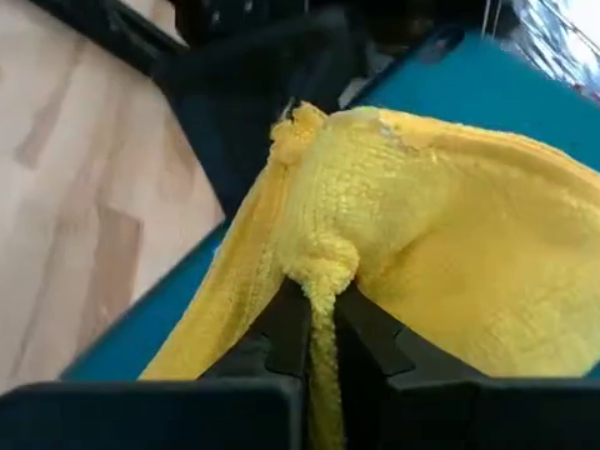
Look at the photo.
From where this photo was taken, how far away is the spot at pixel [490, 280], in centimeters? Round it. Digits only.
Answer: 9
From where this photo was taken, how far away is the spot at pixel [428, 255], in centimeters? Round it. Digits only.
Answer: 10
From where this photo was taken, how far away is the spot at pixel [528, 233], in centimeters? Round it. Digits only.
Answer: 9
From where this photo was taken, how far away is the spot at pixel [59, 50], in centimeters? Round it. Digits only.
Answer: 30
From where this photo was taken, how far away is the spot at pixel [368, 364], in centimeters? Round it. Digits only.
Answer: 7
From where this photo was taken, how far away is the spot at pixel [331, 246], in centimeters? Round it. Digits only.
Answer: 9
